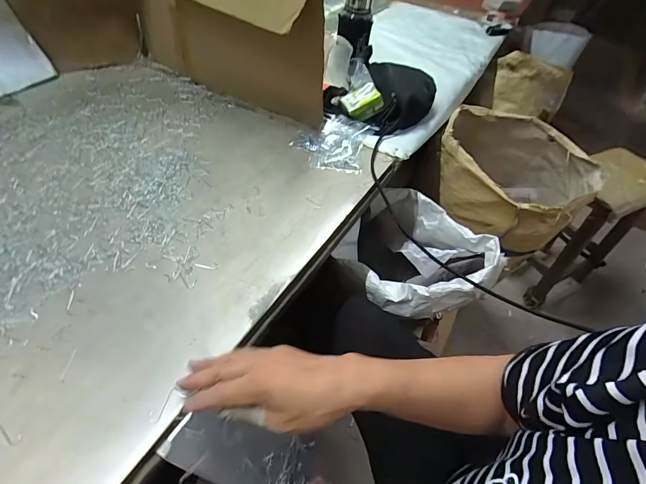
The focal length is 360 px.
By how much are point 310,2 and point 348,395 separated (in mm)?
524

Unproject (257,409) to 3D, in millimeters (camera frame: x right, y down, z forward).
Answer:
(-55, 142, 302)

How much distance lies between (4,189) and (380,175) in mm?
592

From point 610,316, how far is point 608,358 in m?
1.72

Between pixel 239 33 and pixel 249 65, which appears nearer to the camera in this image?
pixel 239 33

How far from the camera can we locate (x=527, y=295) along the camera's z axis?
143.3 cm

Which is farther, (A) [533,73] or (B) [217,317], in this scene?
(A) [533,73]

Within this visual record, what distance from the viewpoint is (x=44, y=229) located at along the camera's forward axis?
1.610 ft

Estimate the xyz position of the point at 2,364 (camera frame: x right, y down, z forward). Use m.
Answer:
(-0.328, 0.125, 0.365)

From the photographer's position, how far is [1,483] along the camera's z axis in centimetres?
30.2

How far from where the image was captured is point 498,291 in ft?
4.96

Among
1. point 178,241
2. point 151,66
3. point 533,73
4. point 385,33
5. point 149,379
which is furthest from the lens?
point 533,73

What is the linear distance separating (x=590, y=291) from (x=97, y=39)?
6.429ft

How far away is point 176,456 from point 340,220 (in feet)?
1.17

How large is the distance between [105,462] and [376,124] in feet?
2.22

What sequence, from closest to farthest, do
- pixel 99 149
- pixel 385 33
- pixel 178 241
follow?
1. pixel 178 241
2. pixel 99 149
3. pixel 385 33

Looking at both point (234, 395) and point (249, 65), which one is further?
point (249, 65)

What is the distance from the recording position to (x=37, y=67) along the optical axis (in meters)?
0.78

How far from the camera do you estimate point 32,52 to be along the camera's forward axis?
0.77 metres

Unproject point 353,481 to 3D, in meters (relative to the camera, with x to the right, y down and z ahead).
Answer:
(0.081, 0.638, 0.950)

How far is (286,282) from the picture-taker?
0.46 metres

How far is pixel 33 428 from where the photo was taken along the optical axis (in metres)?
0.33

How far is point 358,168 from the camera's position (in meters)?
0.64
